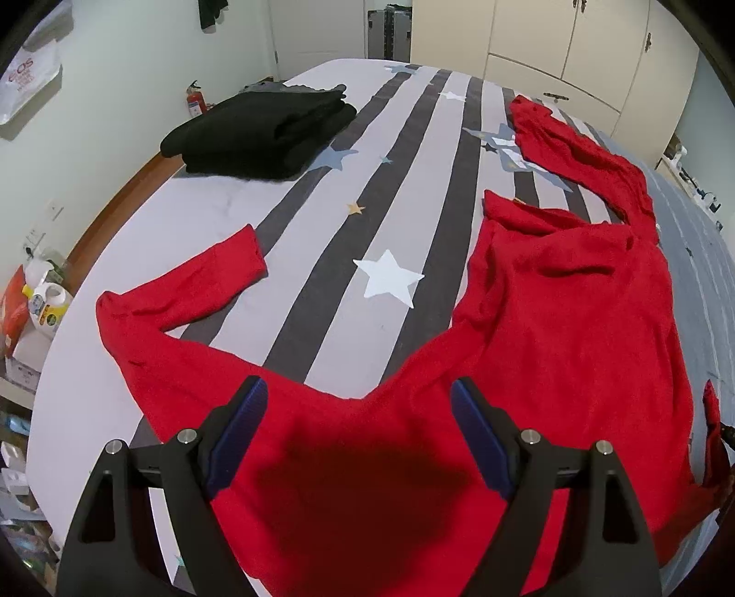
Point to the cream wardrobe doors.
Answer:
[570, 41]

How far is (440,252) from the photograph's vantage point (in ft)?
0.926

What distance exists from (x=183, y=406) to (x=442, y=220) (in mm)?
329

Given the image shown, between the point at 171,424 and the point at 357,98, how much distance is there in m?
0.642

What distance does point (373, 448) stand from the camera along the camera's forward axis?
0.188m

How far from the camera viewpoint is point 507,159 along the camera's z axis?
1.254ft

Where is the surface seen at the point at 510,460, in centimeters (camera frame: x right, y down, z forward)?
(4.5, 4.8, 6.5)

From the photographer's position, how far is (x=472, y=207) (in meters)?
0.318

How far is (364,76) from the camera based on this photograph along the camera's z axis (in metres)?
0.583

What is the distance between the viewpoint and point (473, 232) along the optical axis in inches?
11.69

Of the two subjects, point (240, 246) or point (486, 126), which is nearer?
point (240, 246)

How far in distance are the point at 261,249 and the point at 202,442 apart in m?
0.248

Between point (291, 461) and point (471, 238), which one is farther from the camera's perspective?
point (471, 238)

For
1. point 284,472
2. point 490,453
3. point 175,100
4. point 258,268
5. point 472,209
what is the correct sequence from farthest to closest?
point 175,100 > point 472,209 > point 258,268 > point 284,472 > point 490,453

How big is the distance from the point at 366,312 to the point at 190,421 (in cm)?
18.7

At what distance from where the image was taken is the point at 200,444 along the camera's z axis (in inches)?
2.69

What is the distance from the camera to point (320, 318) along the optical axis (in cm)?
24.8

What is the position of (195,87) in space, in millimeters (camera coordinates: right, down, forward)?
(-1005, -1296, 1122)
